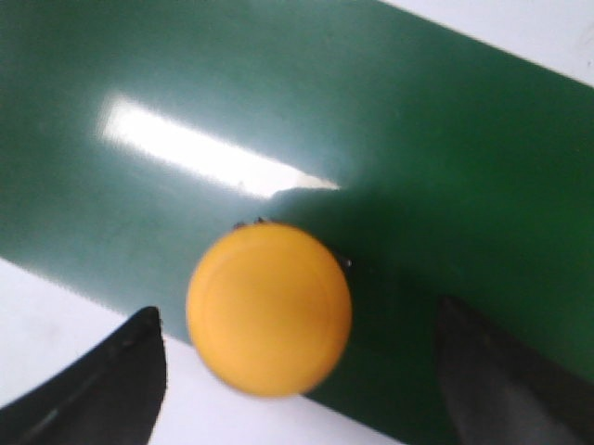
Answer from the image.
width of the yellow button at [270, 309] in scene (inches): 2
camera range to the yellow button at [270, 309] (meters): 0.12
